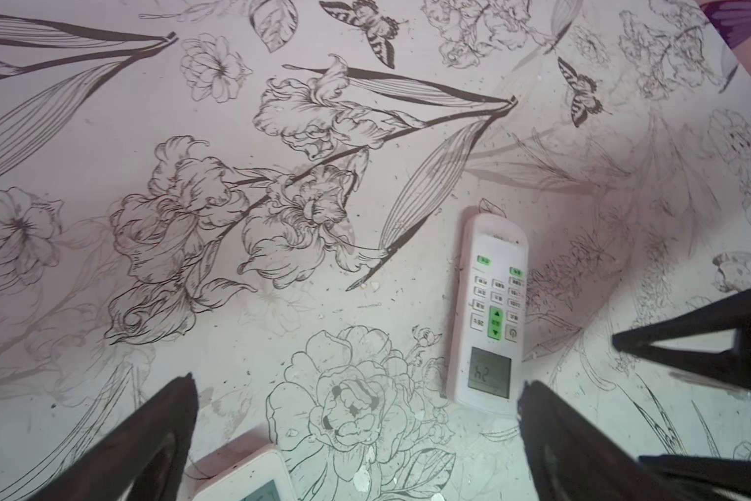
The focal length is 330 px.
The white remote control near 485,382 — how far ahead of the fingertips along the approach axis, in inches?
4.2 inches
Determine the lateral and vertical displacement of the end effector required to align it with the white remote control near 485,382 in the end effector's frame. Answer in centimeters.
9.9 centimeters to the right; 13.2 centimeters down
